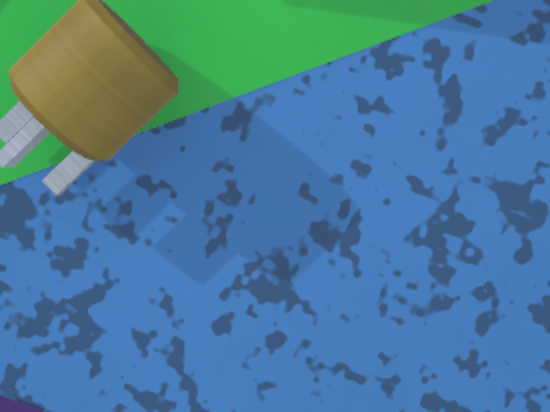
Compare the charger at (83, 91) with the spot at (421, 247): which one is closer to the camera? charger at (83, 91)
Please estimate how far the spot at (13, 291) lies from the spot at (421, 247). In centimeters, please. 13.7
Say how much deeper the spot at (149, 143) sits than the spot at (77, 139). In centimeters, please. 3.5
Could you estimate how far the spot at (13, 291) is from the camera? In centimeters, please. 24.2
depth from camera for the spot at (65, 307)
In centimeters, please. 24.2
What's the depth of the spot at (281, 137) in this frame? In centimeters, please. 23.5
depth from camera for the spot at (287, 129)
In centimeters, please. 23.5
